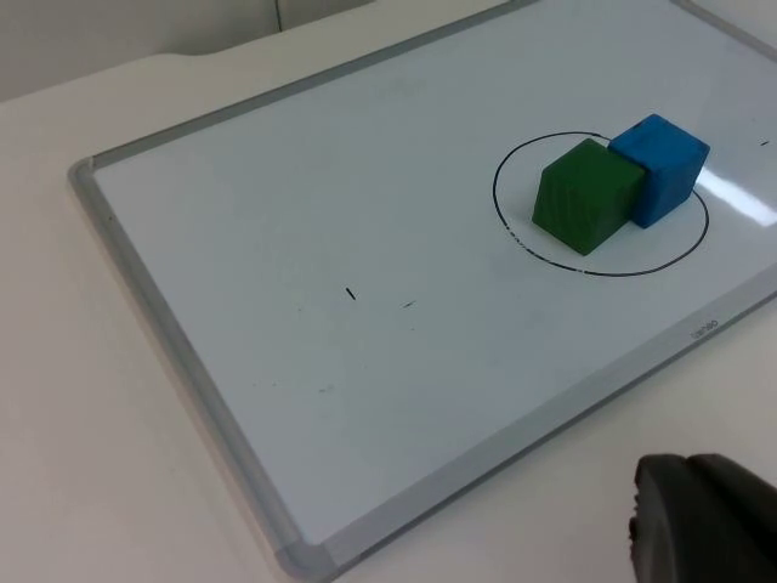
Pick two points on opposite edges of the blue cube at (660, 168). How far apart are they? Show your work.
True size ≈ 6.6 cm
Endpoints: (633, 127), (683, 202)
Size in pixels = √((683 - 633)² + (202 - 127)²) = 90 px
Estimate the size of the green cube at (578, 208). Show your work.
True size ≈ 6.6 cm
Endpoints: (561, 239), (610, 152)
Size in pixels = √((610 - 561)² + (239 - 152)²) = 100 px
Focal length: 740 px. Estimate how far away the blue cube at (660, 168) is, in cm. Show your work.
Distance = focal length · true size / size in pixels = 740 · 6.6 / 90 = 54.3 cm
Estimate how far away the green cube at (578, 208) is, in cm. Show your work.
Distance = focal length · true size / size in pixels = 740 · 6.6 / 100 = 48.8 cm
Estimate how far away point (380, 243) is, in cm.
52.8
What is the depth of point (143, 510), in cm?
40.3
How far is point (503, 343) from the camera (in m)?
0.470
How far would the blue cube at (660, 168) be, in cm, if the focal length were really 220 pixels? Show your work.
Distance = focal length · true size / size in pixels = 220 · 6.6 / 90 = 16.1 cm
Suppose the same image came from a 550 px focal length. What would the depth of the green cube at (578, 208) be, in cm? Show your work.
Distance = focal length · true size / size in pixels = 550 · 6.6 / 100 = 36.3 cm
